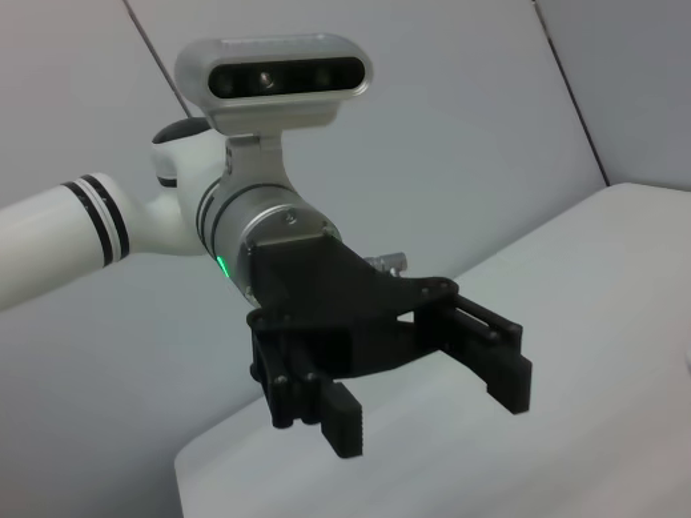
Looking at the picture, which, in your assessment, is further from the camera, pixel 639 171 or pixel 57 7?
pixel 639 171

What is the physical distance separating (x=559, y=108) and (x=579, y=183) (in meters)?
0.095

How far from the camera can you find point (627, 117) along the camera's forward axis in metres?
0.880

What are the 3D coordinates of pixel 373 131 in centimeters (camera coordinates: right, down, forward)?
(3.1, -14.0, 88.3)

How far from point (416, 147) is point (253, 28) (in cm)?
22.0

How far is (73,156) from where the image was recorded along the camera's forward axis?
0.787 metres

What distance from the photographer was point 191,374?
0.872m

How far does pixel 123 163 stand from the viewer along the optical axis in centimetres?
80.3

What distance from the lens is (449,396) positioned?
709mm

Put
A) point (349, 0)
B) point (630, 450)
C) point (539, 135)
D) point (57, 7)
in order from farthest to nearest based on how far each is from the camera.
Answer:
point (539, 135) > point (349, 0) > point (57, 7) > point (630, 450)

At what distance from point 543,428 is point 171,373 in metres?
0.423

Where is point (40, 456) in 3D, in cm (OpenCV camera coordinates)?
(-31.5, 20.4, 83.6)

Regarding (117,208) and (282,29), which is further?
(282,29)

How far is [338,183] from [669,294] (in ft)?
1.172

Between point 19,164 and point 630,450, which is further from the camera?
point 19,164

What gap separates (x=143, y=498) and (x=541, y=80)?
2.129 ft

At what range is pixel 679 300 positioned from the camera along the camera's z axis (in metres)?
0.680

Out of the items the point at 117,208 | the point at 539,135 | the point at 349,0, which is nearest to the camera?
the point at 117,208

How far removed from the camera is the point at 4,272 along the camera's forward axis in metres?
0.453

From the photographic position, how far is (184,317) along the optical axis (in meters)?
0.858

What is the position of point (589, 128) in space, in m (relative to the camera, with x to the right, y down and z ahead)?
(0.287, -0.154, 0.959)

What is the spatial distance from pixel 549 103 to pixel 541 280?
0.238 metres

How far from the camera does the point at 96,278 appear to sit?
82.1cm
